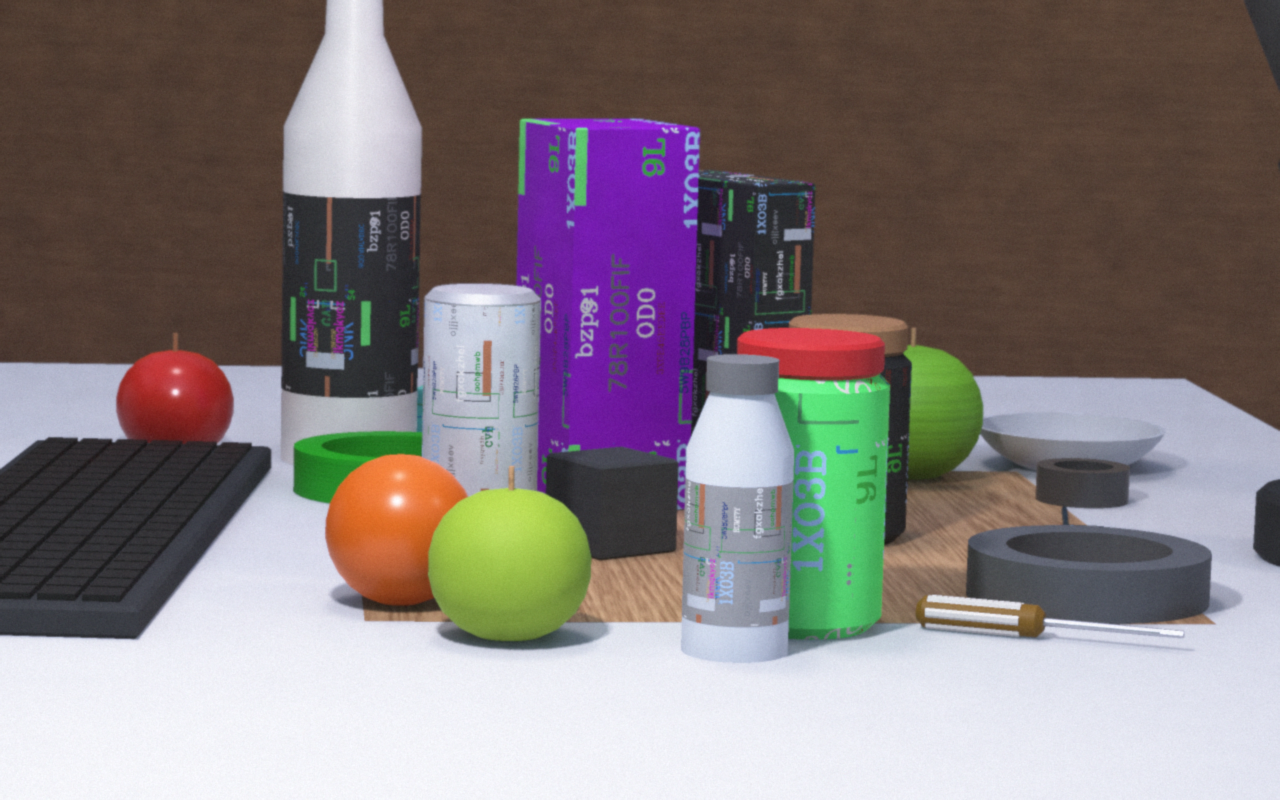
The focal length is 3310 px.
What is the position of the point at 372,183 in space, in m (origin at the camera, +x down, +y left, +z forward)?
(-0.118, 0.146, 1.801)

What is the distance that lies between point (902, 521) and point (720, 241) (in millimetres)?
205

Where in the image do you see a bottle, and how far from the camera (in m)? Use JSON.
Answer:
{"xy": [738, 517], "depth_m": 1.361}

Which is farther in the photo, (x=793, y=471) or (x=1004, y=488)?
(x=1004, y=488)

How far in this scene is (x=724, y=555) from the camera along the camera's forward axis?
1.36 m

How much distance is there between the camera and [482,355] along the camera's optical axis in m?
1.49

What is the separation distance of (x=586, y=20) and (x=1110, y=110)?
0.71 m

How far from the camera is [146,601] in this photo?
140.2cm

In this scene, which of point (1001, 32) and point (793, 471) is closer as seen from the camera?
point (793, 471)

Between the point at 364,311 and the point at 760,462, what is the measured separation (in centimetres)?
49.8

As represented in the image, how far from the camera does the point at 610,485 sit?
157.7 centimetres

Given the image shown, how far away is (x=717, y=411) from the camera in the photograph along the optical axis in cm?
136.6

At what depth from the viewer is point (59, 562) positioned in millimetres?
1456

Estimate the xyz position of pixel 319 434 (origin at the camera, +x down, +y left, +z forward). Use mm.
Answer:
(19, 176, 1820)

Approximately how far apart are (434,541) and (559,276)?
0.33 metres

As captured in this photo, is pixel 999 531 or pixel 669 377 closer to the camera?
pixel 999 531

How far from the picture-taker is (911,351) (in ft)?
5.97

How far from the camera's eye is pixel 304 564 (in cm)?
155.4
